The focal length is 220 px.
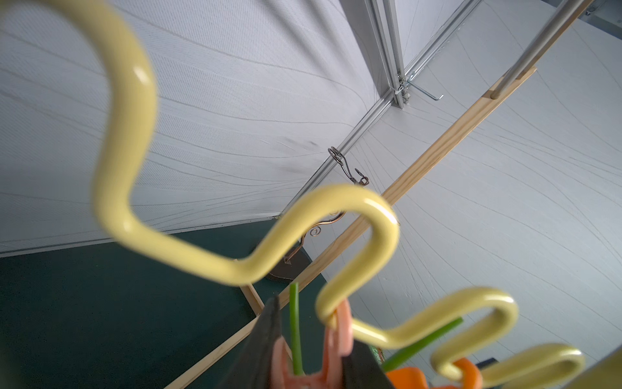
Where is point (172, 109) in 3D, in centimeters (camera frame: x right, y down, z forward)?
(-19.4, -10.6, 31.3)

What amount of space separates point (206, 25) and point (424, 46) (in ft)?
2.079

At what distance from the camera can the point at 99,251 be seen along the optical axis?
355mm

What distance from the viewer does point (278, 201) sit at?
0.770 meters

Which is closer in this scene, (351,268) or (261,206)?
(351,268)

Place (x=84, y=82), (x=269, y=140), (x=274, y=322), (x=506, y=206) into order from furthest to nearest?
(x=506, y=206)
(x=269, y=140)
(x=84, y=82)
(x=274, y=322)

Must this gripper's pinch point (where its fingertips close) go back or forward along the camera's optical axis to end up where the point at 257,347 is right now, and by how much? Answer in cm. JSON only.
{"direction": "back", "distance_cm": 2.9}

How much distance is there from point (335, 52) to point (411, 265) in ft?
1.963

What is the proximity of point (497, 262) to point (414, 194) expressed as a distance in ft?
0.848

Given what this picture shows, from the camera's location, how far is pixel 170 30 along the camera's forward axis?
0.245 metres

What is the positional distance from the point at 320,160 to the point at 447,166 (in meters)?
0.385

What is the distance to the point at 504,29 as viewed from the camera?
581 mm

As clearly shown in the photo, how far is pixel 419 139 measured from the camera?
676mm

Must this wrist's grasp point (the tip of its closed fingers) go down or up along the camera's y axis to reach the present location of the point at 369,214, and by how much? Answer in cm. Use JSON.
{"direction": "up", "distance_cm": 4.2}

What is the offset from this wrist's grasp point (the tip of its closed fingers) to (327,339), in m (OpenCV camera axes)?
(0.007, 0.000, -0.018)

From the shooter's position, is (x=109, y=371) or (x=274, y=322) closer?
(x=274, y=322)

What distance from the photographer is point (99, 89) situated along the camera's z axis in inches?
9.69

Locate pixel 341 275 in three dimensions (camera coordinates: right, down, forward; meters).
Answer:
(0.013, 0.032, 0.085)

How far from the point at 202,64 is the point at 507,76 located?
1.202 ft

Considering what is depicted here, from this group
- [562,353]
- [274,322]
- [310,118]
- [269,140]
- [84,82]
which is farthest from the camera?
[310,118]

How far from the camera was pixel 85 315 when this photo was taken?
0.295 m

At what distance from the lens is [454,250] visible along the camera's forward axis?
625mm

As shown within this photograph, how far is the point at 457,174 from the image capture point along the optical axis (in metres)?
0.627

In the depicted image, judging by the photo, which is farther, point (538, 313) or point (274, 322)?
point (538, 313)

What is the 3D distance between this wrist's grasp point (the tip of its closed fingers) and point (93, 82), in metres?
0.318

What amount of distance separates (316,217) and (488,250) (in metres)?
0.720

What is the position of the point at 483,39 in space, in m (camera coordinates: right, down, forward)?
(0.489, -0.387, 0.604)
